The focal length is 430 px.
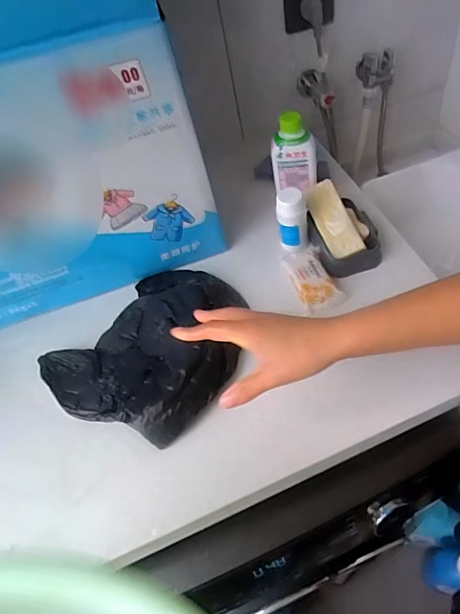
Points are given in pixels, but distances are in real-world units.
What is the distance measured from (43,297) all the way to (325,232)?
0.395m

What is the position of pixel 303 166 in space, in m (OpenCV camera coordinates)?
(0.113, -0.204, 0.612)

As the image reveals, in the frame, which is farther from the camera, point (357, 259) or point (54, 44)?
point (357, 259)

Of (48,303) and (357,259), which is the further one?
(48,303)

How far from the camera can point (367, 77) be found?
29.84 inches

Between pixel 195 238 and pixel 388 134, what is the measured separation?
55.1cm

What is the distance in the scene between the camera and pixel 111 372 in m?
0.555

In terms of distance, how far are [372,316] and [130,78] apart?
0.336m

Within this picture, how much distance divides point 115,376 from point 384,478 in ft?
1.150

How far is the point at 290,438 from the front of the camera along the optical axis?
0.479m

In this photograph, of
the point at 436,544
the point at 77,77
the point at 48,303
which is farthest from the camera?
the point at 436,544

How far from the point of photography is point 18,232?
1.779 ft

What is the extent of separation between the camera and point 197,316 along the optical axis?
0.480 metres

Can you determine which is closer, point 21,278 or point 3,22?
point 3,22

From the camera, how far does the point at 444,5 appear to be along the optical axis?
713 mm

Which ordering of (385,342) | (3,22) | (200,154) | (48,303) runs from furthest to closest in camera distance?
(48,303) > (200,154) > (3,22) > (385,342)

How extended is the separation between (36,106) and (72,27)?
8.6 centimetres

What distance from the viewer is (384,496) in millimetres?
498

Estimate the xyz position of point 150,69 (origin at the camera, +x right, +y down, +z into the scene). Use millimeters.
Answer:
(-74, -241, 451)

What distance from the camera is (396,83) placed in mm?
845

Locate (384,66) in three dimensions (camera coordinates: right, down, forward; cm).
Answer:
(28.3, -43.1, 73.7)

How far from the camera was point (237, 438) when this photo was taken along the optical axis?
48.2 centimetres

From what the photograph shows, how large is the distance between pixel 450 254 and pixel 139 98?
60.1 centimetres
